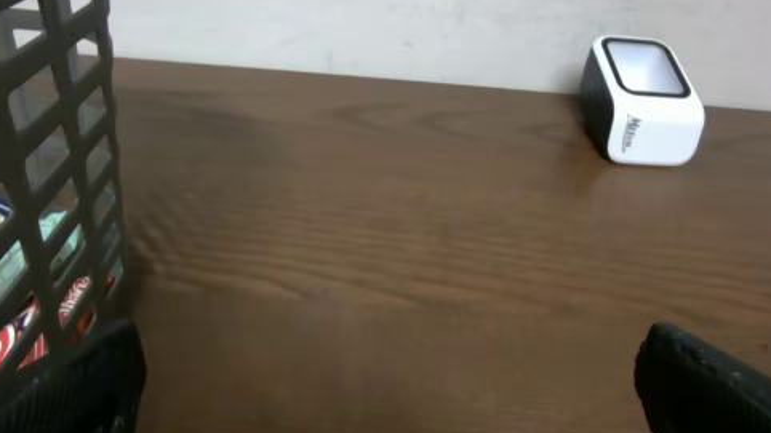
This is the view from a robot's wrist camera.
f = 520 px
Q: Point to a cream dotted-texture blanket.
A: I can't tell, because I don't see any cream dotted-texture blanket.
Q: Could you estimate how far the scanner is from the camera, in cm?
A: 45.3 centimetres.
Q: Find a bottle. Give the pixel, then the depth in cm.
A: I can't spot any bottle.
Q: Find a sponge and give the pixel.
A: I can't tell, because I don't see any sponge.
